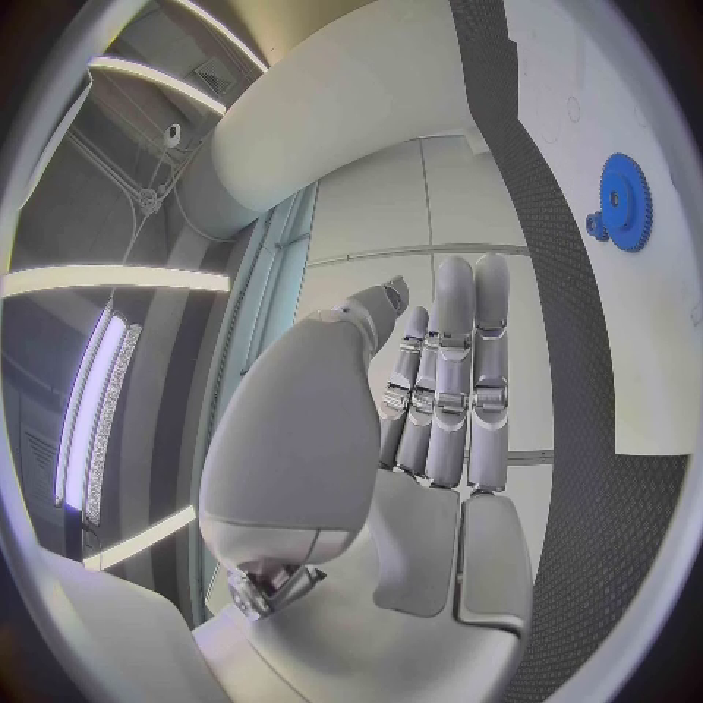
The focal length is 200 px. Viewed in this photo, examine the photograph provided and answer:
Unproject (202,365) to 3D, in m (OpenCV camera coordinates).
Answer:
(-1.474, 0.099, 1.596)

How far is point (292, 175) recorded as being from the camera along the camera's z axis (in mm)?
1095

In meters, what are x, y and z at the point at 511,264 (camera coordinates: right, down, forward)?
(0.813, -0.367, 0.803)

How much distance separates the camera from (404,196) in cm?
111.9

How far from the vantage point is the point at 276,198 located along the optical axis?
127.4 cm

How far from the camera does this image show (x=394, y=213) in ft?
3.704

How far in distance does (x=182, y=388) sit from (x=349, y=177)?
2.213m

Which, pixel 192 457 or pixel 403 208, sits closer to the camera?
pixel 403 208

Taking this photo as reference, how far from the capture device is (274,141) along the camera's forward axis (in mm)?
883

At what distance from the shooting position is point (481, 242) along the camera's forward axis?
881mm

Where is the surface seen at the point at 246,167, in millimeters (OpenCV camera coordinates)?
(-752, -1031, 1035)

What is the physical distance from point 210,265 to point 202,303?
1.109 ft

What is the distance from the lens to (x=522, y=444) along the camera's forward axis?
0.660 meters

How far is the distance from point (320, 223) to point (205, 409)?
1666 millimetres

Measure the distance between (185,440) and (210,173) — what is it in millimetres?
1951

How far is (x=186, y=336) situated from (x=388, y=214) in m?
2.073

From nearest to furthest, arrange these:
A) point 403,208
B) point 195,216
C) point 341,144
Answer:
1. point 341,144
2. point 403,208
3. point 195,216

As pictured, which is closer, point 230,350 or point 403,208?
point 403,208

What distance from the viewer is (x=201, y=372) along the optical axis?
1.583 m

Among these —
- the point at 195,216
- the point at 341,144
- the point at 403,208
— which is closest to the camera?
the point at 341,144

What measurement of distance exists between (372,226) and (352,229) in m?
0.147

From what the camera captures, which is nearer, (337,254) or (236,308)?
(337,254)

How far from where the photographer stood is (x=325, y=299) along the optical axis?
47.96 inches
